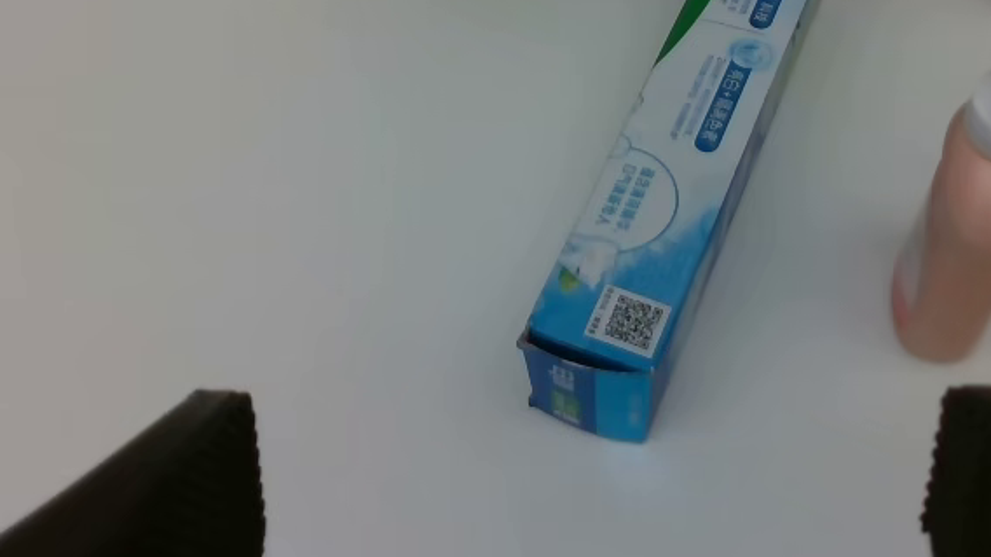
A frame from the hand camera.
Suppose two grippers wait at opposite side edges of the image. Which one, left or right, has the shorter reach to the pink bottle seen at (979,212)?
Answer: Right.
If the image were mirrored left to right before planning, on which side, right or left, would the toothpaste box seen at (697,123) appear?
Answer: Left.
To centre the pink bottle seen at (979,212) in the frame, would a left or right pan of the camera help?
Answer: Right.
